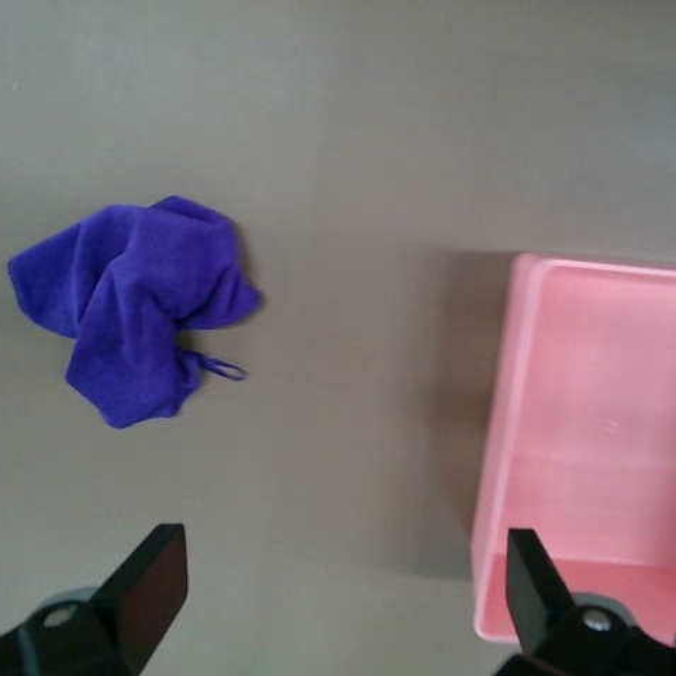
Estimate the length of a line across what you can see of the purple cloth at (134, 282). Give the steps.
True size ≈ 16.6 cm
Endpoints: (97, 213), (192, 391)
Size in the image = √((192 − 97)² + (391 − 213)²) = 202 px
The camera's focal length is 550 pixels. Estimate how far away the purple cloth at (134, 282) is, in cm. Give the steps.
Distance = focal length × true size / size in the image = 550 × 16.6 / 202 = 45.2 cm
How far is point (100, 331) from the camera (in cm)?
44.6
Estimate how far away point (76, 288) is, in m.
0.45
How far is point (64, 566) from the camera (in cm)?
55.5
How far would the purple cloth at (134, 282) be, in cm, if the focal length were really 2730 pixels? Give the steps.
Distance = focal length × true size / size in the image = 2730 × 16.6 / 202 = 224.3 cm
